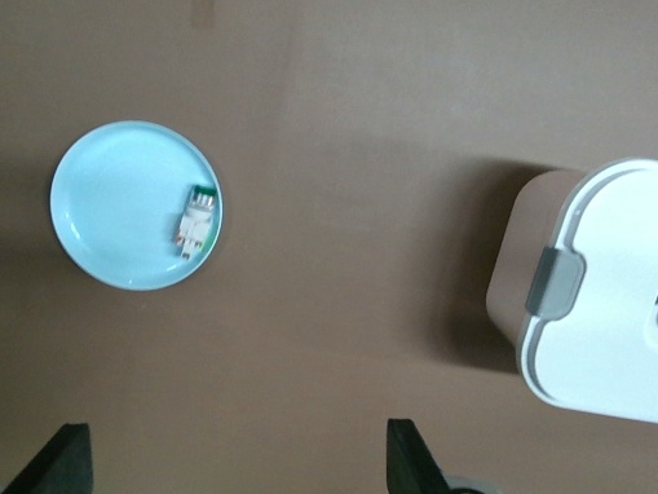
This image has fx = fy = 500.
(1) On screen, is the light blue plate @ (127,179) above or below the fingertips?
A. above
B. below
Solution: A
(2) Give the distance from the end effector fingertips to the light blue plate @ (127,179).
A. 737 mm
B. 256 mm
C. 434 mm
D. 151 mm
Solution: C
